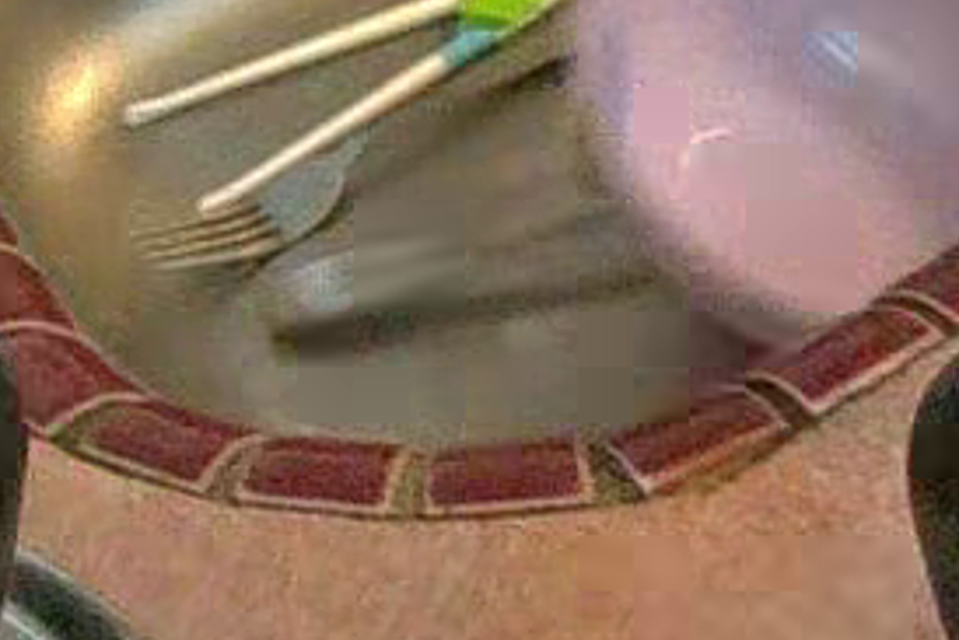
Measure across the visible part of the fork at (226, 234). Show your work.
Actual span ~ 5.9 cm
Endpoints: (159, 264), (345, 182)
Apparent span = sqrt((345 - 159)**2 + (264 - 182)**2) = 203 px
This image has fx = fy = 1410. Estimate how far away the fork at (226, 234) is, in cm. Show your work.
Depth = focal length * actual span / apparent span = 1410 * 5.9 / 203 = 41.0 cm
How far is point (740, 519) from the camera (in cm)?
14.2
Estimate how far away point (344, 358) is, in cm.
36.9
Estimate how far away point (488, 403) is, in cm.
35.2
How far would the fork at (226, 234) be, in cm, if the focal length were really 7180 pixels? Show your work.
Depth = focal length * actual span / apparent span = 7180 * 5.9 / 203 = 208.7 cm
